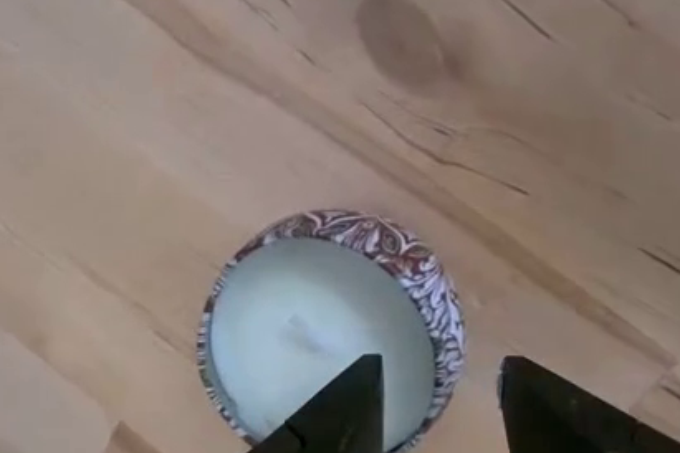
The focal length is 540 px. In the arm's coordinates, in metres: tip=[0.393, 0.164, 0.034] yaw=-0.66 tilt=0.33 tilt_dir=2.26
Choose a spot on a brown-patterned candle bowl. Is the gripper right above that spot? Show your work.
Brown-patterned candle bowl: pixel (333, 331)
Where the gripper would land: (468, 350)
Error right in the picture ≈ -0.029 m
Error up in the picture ≈ 0.004 m
Picture right, in the arm's axes = (cos(yaw), sin(yaw)) = (cos(-0.66), sin(-0.66)) = (0.790, -0.613)
Picture up, in the arm's axes = (-sin(yaw), cos(yaw)) = (0.613, 0.790)
Move = error right × picture right + error up × picture up = -0.029 × (0.790, -0.613) + 0.004 × (0.613, 0.790) = (-0.020, 0.021) m
Target = tip + move = (0.393, 0.164) + (-0.020, 0.021) = (0.373, 0.185) m
Length of the move = √((-0.020)² + 0.021²) = 0.029 m
Lined up (within 0.02 m)? 0.029 ≥ 0.02, so no
